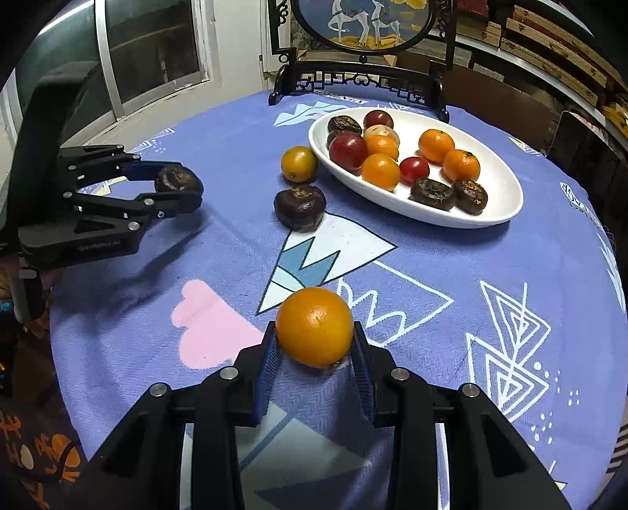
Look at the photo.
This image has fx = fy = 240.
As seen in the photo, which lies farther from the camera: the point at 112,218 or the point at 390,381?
Between the point at 112,218 and the point at 390,381, the greater distance from the camera belongs to the point at 112,218.
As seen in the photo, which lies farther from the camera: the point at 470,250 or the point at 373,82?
Between the point at 470,250 and the point at 373,82, the greater distance from the camera belongs to the point at 373,82.
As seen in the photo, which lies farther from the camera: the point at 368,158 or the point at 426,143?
Between the point at 368,158 and the point at 426,143, the greater distance from the camera belongs to the point at 426,143.
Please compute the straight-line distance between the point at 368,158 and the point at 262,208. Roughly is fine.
In the real scene, the point at 368,158 and the point at 262,208 are separated by 4 inches, point to point.
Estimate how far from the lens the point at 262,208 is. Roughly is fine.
The z-distance from the camera to the point at 262,208 is 8 inches.
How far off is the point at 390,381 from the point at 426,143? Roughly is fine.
The actual distance between the point at 426,143 and the point at 390,381 is close to 11 inches.
